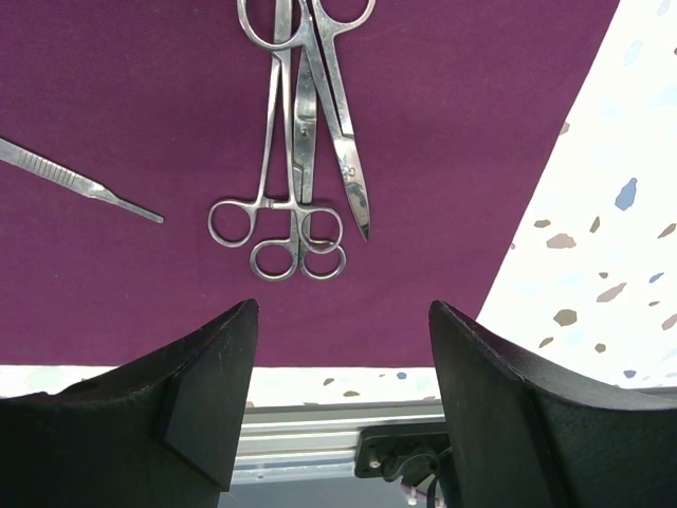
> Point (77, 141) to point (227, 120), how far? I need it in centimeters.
6.8 cm
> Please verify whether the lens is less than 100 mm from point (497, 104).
no
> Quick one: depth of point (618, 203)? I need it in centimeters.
24.7 cm
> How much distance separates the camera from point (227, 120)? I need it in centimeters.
18.8 cm
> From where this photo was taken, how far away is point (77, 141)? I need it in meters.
0.185 m
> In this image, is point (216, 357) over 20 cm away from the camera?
no
